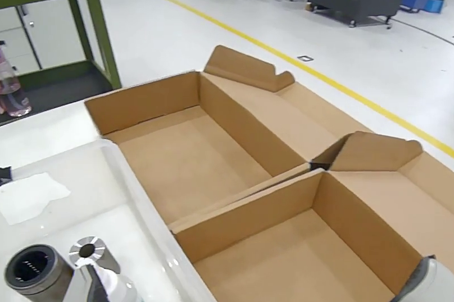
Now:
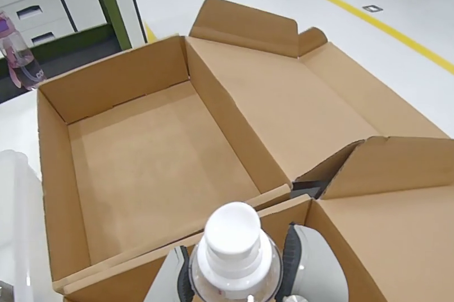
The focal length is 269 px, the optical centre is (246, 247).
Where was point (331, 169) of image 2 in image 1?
[332, 154]
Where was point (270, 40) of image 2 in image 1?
[258, 78]
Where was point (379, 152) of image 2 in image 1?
[359, 141]
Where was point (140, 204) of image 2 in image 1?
[184, 190]
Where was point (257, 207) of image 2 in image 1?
[287, 178]
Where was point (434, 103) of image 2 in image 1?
hidden
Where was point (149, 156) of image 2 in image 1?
[182, 157]
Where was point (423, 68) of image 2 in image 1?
[352, 106]
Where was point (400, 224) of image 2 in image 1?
[375, 186]
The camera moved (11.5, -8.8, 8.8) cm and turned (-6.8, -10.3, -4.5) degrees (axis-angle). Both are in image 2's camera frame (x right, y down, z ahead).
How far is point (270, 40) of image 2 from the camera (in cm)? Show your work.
Same point in image 1: (258, 78)
Lens distortion: too large to triangulate
Estimated depth ≈ 41.6 cm
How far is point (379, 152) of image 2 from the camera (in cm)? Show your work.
Same point in image 1: (359, 141)
Lens distortion: small
With the camera's turn undone = (359, 141) rotated by (6.8, 10.3, 4.5) degrees = (442, 101)
Parallax in x = 442 - 379 = 63 px
Pixels from centre = 442 - 246 = 196 px
Depth = (focal length * move right - pixels from centre * move ahead) / parallax = (269 * 11.5 - 196 * 8.8) / 63 = (3093.5 - 1724.8) / 63 = 1368.7 / 63 = 21.7 cm
